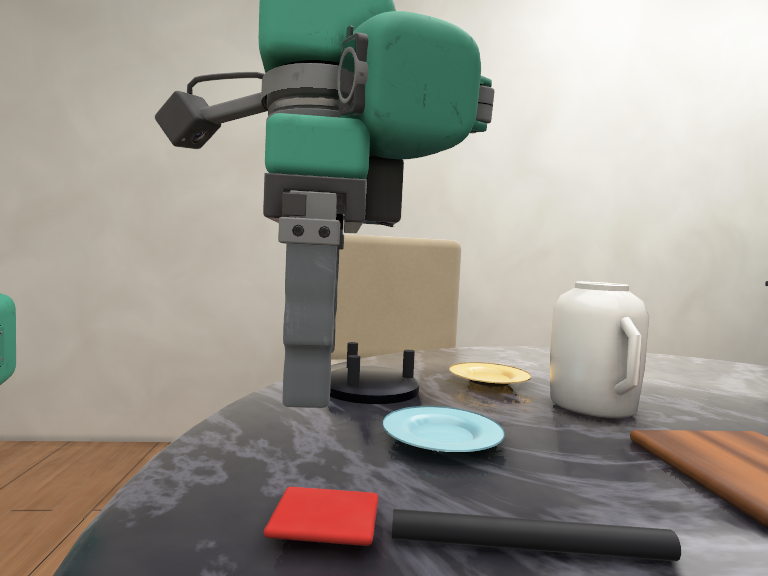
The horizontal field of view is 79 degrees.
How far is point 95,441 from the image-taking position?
2.13 m

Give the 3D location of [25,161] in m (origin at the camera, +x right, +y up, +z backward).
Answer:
(-1.555, 0.549, -2.021)

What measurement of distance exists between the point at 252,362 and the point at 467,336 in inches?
40.37

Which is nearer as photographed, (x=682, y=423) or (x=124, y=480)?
(x=682, y=423)

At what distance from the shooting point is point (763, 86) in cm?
229.3

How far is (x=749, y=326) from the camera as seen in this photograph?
2378 mm

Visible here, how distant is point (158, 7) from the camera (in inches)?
79.69

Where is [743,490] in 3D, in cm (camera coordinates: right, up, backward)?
(25.2, -14.2, -32.7)

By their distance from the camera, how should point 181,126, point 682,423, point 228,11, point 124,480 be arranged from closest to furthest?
point 181,126 → point 682,423 → point 124,480 → point 228,11

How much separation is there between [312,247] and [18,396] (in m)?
2.53

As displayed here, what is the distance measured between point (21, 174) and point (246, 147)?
968 millimetres

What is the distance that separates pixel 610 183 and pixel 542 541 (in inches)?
91.77

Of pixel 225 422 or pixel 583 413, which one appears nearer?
pixel 225 422

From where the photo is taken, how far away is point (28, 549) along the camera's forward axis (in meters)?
1.37

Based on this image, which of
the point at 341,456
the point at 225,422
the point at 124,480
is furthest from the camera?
the point at 124,480

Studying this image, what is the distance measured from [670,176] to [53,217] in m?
2.88

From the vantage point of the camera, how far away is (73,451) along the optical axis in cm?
202.1

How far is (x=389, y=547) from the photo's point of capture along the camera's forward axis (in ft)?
0.87

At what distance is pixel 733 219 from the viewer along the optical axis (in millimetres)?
2329

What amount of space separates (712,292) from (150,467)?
271.2cm

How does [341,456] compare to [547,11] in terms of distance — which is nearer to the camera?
[341,456]

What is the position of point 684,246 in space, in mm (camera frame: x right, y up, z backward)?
(1494, 206, -2316)

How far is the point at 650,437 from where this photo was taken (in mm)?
421
